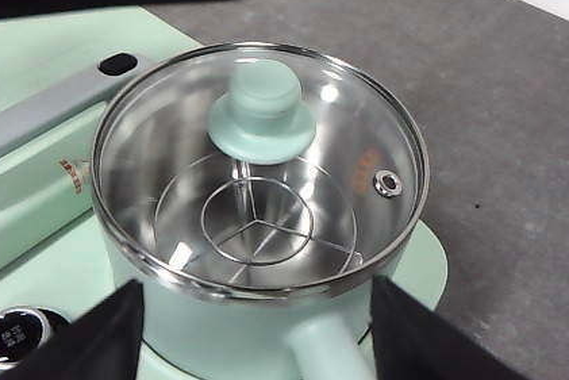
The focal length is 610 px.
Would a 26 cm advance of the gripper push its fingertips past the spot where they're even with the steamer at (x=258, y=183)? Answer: yes
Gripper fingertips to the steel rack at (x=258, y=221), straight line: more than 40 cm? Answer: no
